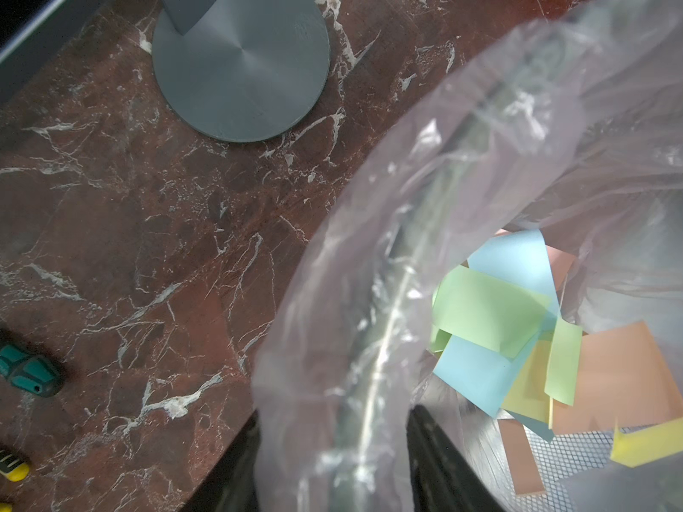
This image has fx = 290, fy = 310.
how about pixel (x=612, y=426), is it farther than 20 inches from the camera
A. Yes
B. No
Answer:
B. No
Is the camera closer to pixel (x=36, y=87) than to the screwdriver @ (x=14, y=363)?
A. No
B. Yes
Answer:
A. No
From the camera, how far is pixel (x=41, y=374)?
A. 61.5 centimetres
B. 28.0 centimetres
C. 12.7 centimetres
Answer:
B. 28.0 centimetres
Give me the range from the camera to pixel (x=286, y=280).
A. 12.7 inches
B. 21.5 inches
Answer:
A. 12.7 inches
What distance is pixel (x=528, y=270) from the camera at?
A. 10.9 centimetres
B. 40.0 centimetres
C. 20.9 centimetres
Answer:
C. 20.9 centimetres
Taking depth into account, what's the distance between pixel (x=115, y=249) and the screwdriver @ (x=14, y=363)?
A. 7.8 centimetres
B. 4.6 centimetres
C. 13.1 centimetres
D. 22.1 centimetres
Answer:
C. 13.1 centimetres
